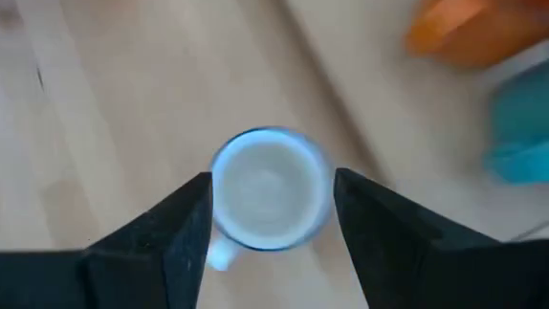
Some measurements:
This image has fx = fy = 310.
Give the lateral move that would center the gripper on the blue mug seen at x=517, y=156. Measure in cm. Digits only. Count right as positive. -> +17.8
How far past the fingertips, in the pointing direction, is the blue mug seen at x=517, y=156, in cm? Digits only. -> 9.8
